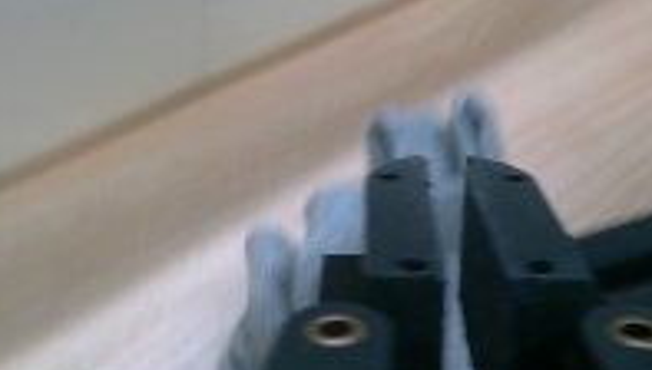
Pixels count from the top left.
Q: depth of the spot at pixel (87, 21)
(Unit: cm) Tell me briefly.
A: 15.6 centimetres, roughly.
Q: Distance between the spot at pixel (87, 21) and the spot at pixel (134, 345) please
(Unit: cm) Tell me briefly.
A: About 6.9 centimetres apart.
Q: what depth is the spot at pixel (537, 104) at
(Unit: cm) Tell me briefly.
A: 21.0 centimetres from the camera.
Q: What's the 3D distance the spot at pixel (537, 104) to the spot at pixel (369, 1) (cm)? Tell me briefly.
A: It's about 6.0 centimetres.
Q: Distance to the spot at pixel (28, 315) exceeds distance to the spot at pixel (643, 345) by how much (cm)? Tell me briefly.
A: 9.1 centimetres.
Q: What distance separates the spot at pixel (28, 315) from the spot at pixel (643, 345) (cm)? Tell me briefly.
A: 12.8 centimetres
